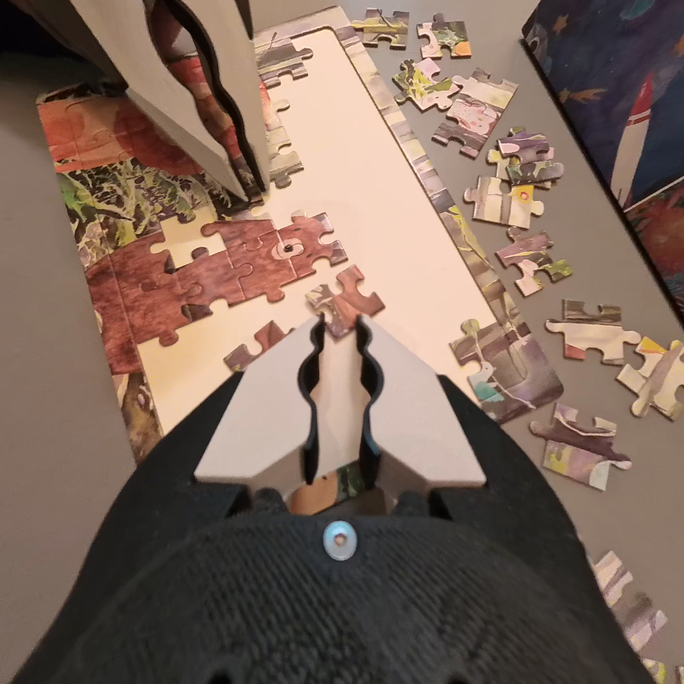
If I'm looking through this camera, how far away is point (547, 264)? 168 mm.
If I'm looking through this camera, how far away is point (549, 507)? 59 mm.
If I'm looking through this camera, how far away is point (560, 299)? 165 mm.
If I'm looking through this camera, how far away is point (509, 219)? 174 mm.
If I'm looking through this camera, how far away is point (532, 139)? 184 mm.
